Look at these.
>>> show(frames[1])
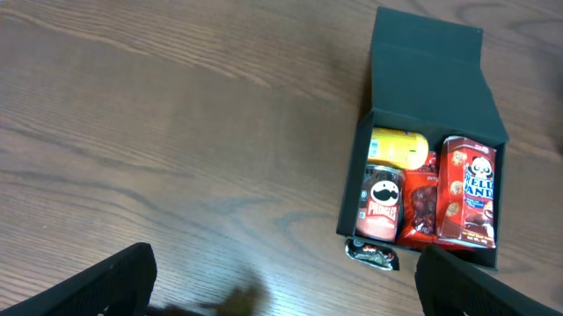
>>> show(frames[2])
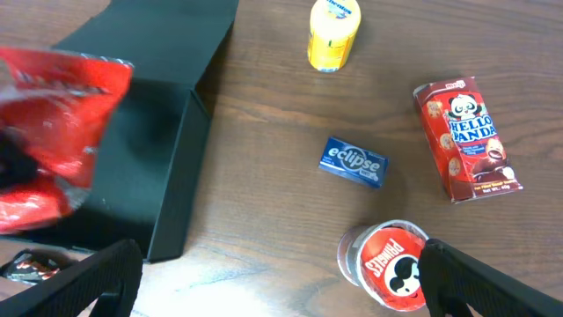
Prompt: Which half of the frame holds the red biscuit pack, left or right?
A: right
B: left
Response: A

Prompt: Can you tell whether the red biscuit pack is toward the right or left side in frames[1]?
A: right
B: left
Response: A

